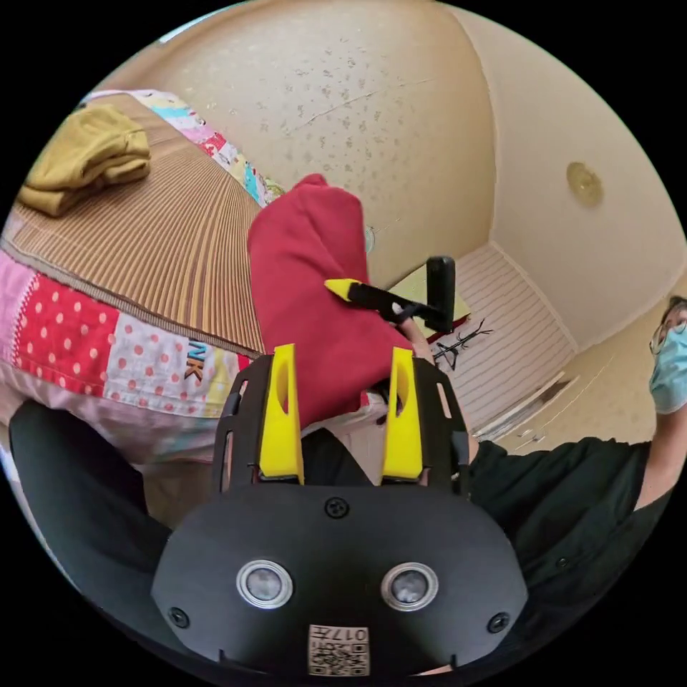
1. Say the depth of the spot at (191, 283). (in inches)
11.8
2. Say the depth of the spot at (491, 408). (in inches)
93.5
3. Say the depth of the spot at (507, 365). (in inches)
95.2
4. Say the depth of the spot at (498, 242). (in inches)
111.0
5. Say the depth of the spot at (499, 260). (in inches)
111.6
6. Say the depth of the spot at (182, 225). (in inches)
12.7
